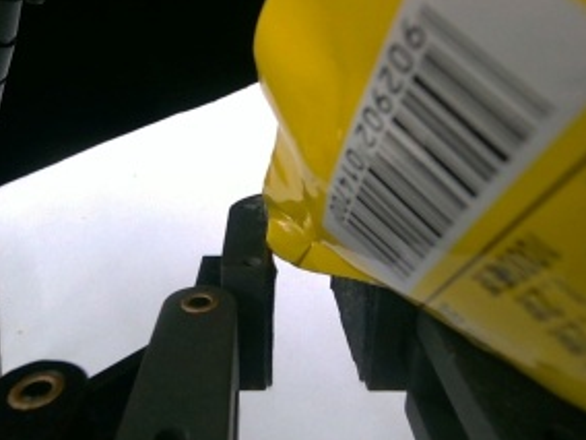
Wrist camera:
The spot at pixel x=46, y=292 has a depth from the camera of 0.284 m.
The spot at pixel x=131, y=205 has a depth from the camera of 0.332 m.
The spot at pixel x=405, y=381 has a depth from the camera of 0.085 m.
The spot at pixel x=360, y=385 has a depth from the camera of 0.217 m.
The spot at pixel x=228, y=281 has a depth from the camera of 0.082 m.
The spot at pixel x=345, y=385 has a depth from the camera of 0.218 m.
